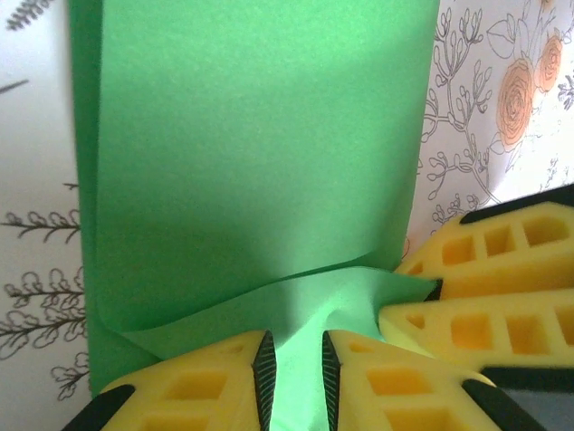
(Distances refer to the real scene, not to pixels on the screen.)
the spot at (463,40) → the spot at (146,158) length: 11.9 centimeters
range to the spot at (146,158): 6.5 centimeters
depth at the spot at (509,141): 16.4 centimeters
